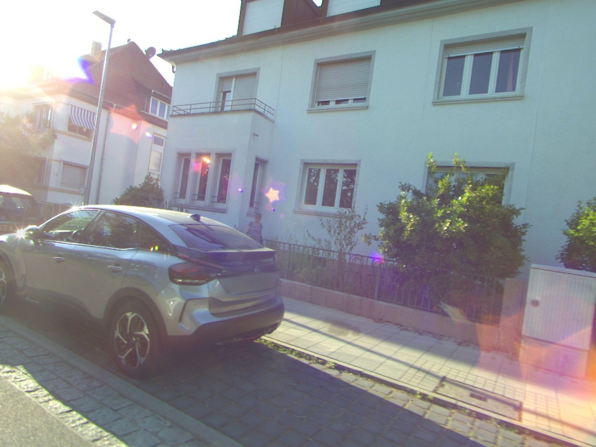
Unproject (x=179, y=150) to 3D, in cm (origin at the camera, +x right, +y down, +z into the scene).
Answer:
(-415, -245, 1308)

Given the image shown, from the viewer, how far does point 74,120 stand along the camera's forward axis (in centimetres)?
2074

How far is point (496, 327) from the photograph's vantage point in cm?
631

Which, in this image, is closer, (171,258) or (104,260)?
(171,258)

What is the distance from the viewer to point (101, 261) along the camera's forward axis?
3657 mm

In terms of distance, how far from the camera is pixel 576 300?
476cm

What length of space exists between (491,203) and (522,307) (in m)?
1.78

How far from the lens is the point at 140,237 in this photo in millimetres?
3746

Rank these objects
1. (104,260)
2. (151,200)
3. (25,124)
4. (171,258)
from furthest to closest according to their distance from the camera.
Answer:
(25,124), (151,200), (104,260), (171,258)

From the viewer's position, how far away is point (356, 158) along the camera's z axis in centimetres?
1040

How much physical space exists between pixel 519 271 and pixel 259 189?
7.83 metres

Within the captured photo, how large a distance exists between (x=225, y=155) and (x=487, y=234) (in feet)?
27.6

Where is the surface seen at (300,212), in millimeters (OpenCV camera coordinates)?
(68, -305, 11240)

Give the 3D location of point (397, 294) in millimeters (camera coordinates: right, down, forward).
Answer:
(2074, 1409, 7540)

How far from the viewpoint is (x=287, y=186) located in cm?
1166

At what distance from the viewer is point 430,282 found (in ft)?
20.2

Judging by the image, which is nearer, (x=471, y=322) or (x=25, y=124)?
(x=471, y=322)

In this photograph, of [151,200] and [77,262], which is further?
[151,200]

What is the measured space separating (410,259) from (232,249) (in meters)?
3.72

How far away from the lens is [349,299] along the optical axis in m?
6.88

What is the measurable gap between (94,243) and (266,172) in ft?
27.6

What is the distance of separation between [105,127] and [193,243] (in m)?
22.4

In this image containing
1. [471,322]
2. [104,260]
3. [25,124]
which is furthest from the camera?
[25,124]
